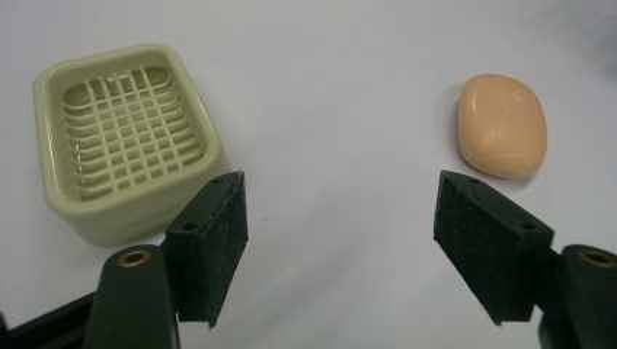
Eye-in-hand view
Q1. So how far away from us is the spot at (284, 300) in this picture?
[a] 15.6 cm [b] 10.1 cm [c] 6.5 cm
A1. [a]

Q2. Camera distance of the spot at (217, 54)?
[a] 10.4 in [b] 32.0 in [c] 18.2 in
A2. [a]

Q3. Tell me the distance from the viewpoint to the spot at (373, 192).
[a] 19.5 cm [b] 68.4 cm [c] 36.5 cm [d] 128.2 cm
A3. [a]

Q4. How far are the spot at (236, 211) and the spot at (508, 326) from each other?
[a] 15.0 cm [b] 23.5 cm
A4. [a]

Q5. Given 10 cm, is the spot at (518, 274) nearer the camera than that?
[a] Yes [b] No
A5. [a]

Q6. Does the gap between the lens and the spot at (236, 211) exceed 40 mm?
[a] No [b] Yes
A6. [b]

